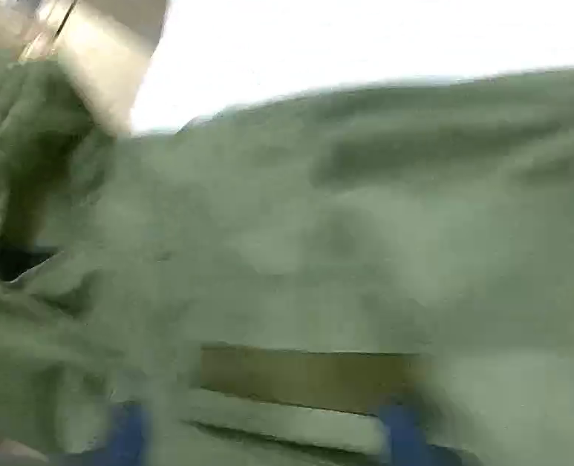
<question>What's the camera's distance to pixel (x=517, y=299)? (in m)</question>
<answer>0.160m.</answer>
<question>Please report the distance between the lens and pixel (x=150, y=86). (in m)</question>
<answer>0.395m.</answer>
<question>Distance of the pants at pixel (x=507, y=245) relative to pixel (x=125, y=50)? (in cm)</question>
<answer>170.4cm.</answer>
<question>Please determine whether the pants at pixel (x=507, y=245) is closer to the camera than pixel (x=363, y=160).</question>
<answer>Yes.</answer>
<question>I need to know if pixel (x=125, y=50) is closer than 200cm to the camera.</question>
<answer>Yes.</answer>
